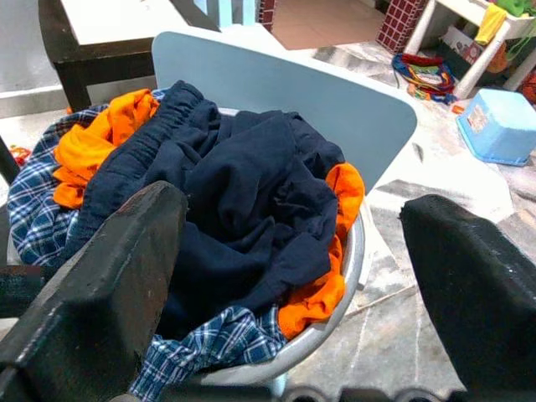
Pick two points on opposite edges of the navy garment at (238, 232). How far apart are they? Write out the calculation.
True span ≈ 21.6 cm
Endpoints: (126, 142), (302, 284)
Span in pixels = sqrt((302 - 126)^2 + (284 - 142)^2) = 226 px
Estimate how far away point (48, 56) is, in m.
0.742
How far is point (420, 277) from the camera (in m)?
0.092
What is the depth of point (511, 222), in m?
1.204
